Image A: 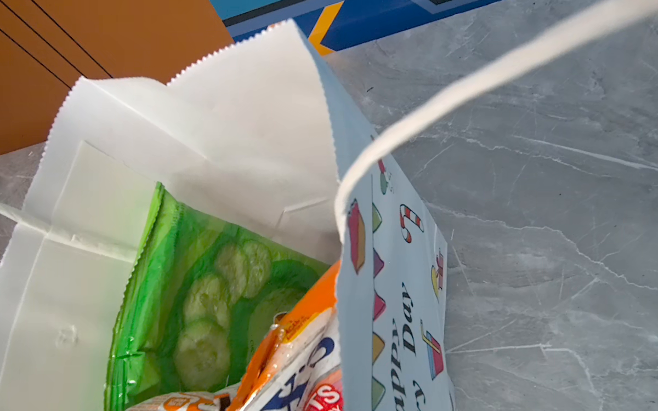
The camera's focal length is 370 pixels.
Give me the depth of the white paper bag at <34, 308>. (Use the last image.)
About 17.5 centimeters.

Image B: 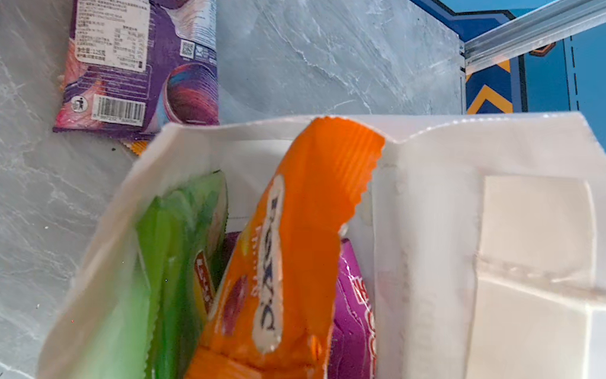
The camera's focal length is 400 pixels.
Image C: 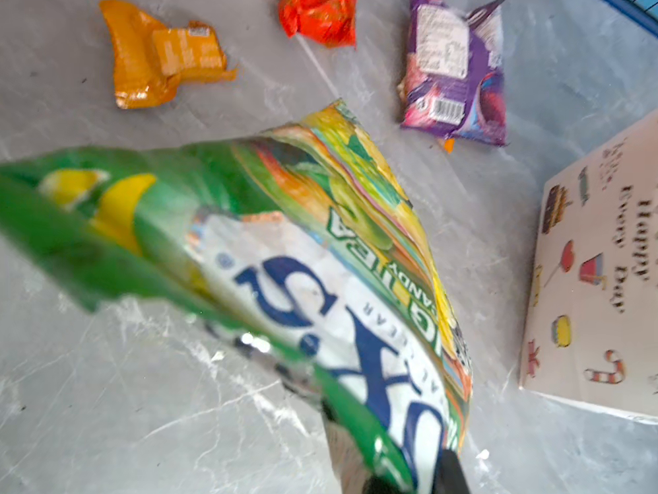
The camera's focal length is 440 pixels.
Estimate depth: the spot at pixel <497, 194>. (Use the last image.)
About 45.1 centimeters.

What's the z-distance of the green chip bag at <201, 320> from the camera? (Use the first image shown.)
About 20.4 centimeters.

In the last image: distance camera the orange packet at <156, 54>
About 32.9 centimeters.

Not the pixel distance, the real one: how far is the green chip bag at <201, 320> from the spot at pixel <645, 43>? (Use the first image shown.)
About 52.0 centimeters.

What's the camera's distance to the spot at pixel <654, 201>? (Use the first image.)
About 33.1 centimeters.

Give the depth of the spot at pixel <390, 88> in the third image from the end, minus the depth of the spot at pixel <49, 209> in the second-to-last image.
17.7 centimeters.

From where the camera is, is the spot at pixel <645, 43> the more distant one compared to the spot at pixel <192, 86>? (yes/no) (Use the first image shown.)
Yes.

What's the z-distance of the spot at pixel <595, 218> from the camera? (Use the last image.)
About 32.0 centimeters.

